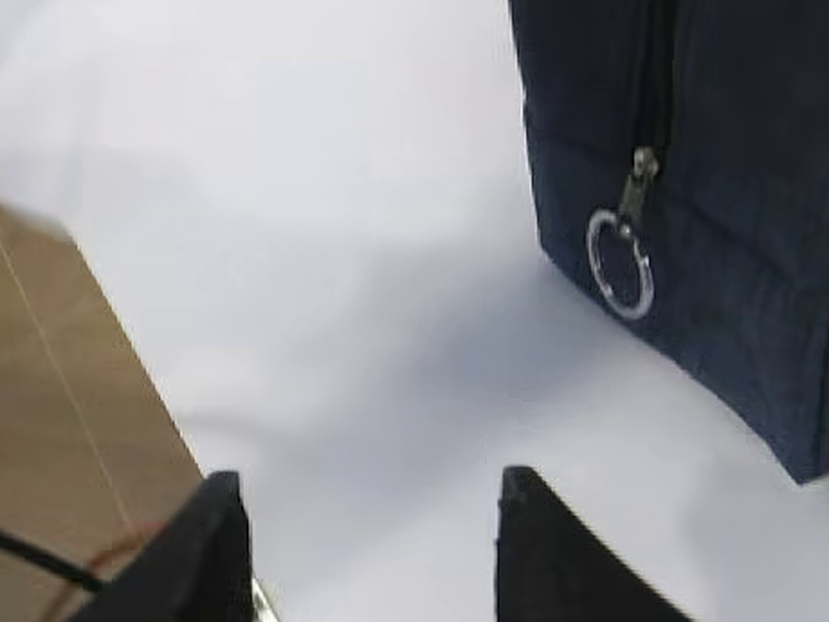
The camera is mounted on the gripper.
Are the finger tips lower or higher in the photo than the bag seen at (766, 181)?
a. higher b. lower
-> b.
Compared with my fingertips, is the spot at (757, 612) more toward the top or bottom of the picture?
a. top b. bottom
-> b.
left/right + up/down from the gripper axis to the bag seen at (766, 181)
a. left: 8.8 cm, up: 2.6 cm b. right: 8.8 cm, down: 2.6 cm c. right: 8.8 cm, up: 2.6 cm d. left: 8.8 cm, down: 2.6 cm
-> c.
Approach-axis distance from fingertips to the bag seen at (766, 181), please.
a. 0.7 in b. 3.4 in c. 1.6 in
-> b.
